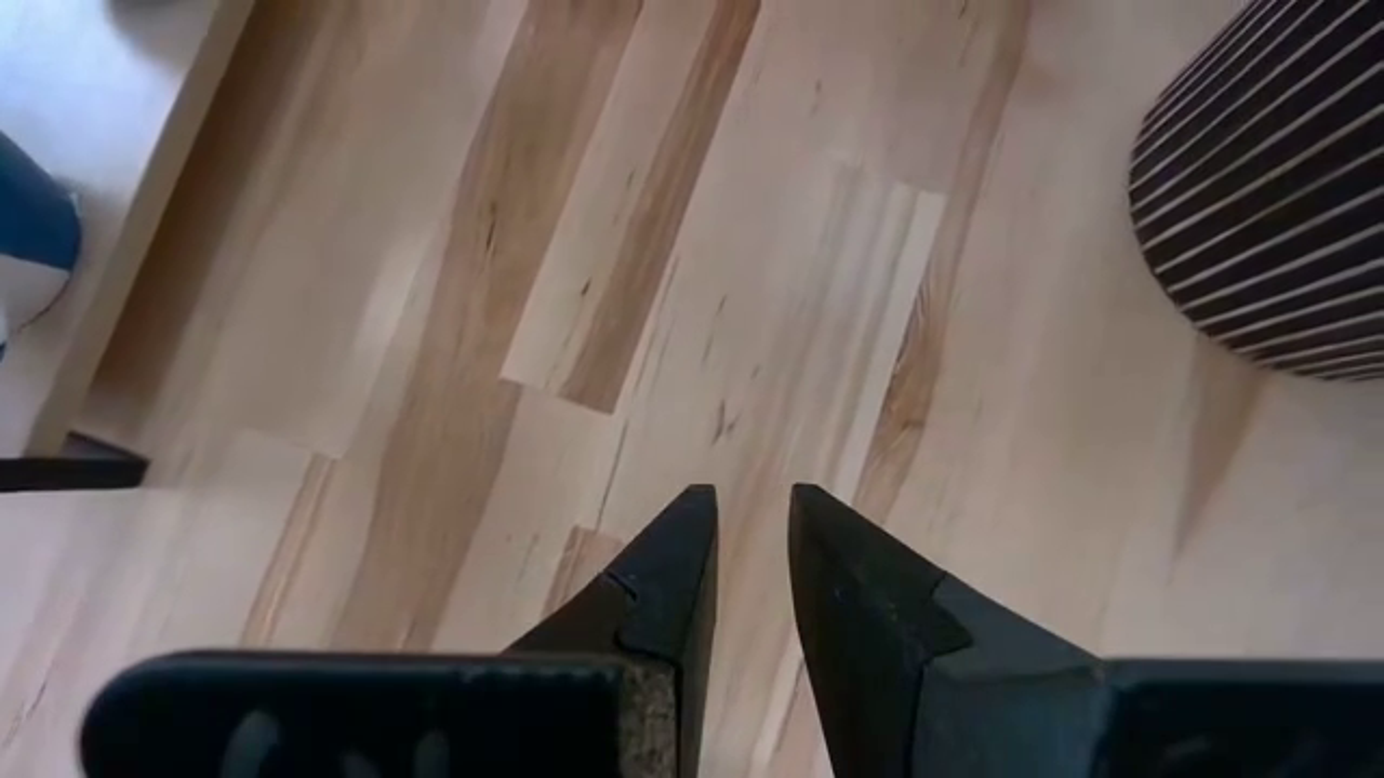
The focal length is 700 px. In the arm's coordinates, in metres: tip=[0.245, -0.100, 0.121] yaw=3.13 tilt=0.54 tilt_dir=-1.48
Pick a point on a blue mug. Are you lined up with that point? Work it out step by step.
Blue mug: at (40, 225)
Where the gripper would land: (751, 523)
Error right in the picture: about -0.212 m
Error up in the picture: about 0.087 m
Picture right, in the arm's axes = (cos(yaw), sin(yaw)) = (cos(3.13), sin(3.13)) = (-1.000, 0.012)
Picture up, in the arm's axes = (-sin(yaw), cos(yaw)) = (-0.012, -1.000)
Move = error right * picture right + error up * picture up = -0.212 * (-1.000, 0.012) + 0.087 * (-0.012, -1.000) = (0.211, -0.090) m
Target = tip + move = (0.245, -0.100) + (0.211, -0.090) = (0.456, -0.190) m
Distance to move = sqrt(0.211^2 + (-0.090)^2) = 0.229 m
Lined up (within 0.02 m)? 0.229 >= 0.02, so no
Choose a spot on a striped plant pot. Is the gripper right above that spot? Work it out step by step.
Striped plant pot: at (1257, 171)
Where the gripper would land: (751, 523)
Error right in the picture: about 0.136 m
Error up in the picture: about 0.092 m
Picture right, in the arm's axes = (cos(yaw), sin(yaw)) = (cos(3.13), sin(3.13)) = (-1.000, 0.012)
Picture up, in the arm's axes = (-sin(yaw), cos(yaw)) = (-0.012, -1.000)
Move = error right * picture right + error up * picture up = 0.136 * (-1.000, 0.012) + 0.092 * (-0.012, -1.000) = (-0.137, -0.090) m
Target = tip + move = (0.245, -0.100) + (-0.137, -0.090) = (0.108, -0.190) m
Distance to move = sqrt((-0.137)^2 + (-0.090)^2) = 0.164 m
Lined up (within 0.02 m)? 0.164 >= 0.02, so no
